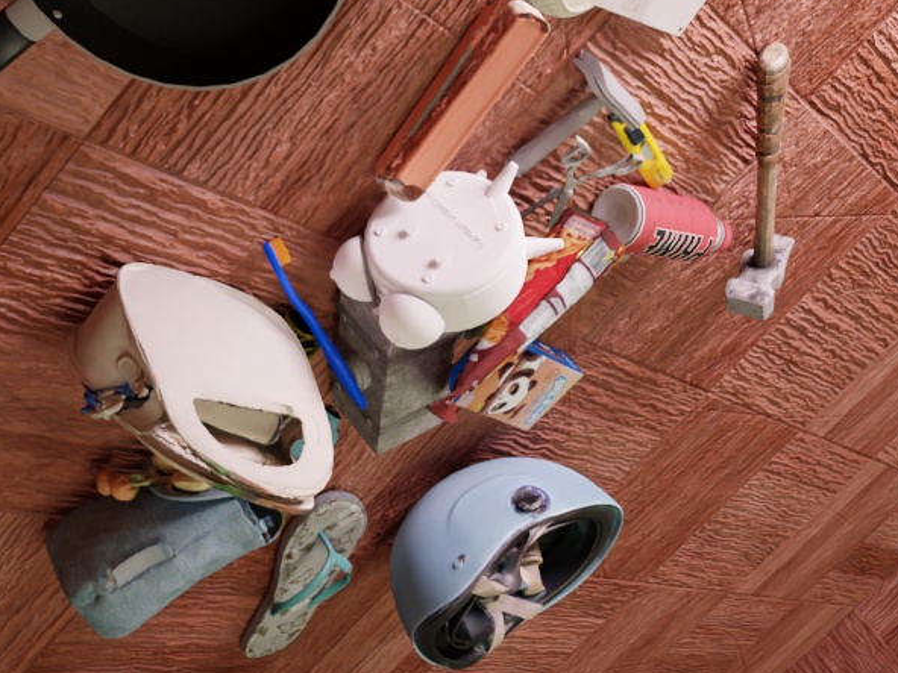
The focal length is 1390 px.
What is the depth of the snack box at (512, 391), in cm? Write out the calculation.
Edge pixels: (458, 408), (581, 370)
Physical size parallel to the image plane ≈ 13.0 cm
Apparent size = √((581 − 458)² + (408 − 370)²) = 129 px
Distance = focal length × physical size / apparent size = 1390 × 13.0 / 129 = 140.1 cm
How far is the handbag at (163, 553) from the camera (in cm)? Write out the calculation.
Edge pixels: (92, 630), (277, 512)
Physical size parallel to the image plane ≈ 18.3 cm
Apparent size = √((277 − 92)² + (630 − 512)²) = 219 px
Distance = focal length × physical size / apparent size = 1390 × 18.3 / 219 = 116.2 cm
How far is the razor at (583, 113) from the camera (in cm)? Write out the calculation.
Edge pixels: (509, 161), (641, 105)
Physical size parallel to the image plane ≈ 11.9 cm
Apparent size = √((641 − 509)² + (161 − 105)²) = 143 px
Distance = focal length × physical size / apparent size = 1390 × 11.9 / 143 = 115.7 cm
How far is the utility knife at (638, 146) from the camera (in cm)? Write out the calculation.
Edge pixels: (611, 114), (656, 188)
Physical size parallel to the image plane ≈ 7.8 cm
Apparent size = √((656 − 611)² + (188 − 114)²) = 87 px
Distance = focal length × physical size / apparent size = 1390 × 7.8 / 87 = 124.6 cm
